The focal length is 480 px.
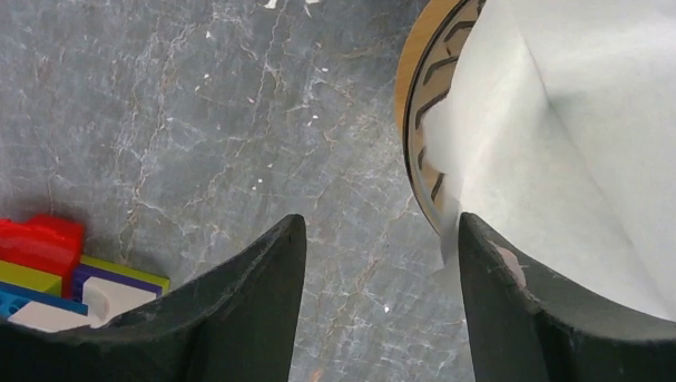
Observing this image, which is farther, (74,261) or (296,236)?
(74,261)

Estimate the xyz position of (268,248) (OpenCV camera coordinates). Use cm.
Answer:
(-1.5, 1.3, 11.3)

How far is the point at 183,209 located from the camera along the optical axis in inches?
14.06

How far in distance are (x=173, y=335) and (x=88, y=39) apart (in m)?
0.316

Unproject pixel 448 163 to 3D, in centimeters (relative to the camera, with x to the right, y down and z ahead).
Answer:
(3.3, -0.8, 14.2)

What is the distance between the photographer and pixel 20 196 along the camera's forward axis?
375mm

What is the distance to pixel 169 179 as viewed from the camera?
0.350 meters

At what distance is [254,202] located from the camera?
0.346 m

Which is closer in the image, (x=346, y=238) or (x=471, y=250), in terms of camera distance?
(x=471, y=250)

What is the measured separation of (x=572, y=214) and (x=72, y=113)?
327 mm

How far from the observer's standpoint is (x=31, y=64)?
33.5 centimetres

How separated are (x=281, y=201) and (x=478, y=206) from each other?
212 mm

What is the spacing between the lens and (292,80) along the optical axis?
12.21 inches

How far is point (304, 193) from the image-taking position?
338 millimetres

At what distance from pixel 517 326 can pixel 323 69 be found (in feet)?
0.812

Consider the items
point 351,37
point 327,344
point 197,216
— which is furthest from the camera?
point 327,344

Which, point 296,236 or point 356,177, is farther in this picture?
point 356,177

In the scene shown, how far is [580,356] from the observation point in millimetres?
55

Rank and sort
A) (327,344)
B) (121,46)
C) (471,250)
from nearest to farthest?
(471,250) < (121,46) < (327,344)

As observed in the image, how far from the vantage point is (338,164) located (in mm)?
326

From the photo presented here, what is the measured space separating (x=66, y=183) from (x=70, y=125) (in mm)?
45

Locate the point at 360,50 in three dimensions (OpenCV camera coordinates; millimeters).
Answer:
(14, -87, 296)

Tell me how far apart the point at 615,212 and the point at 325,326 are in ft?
0.879
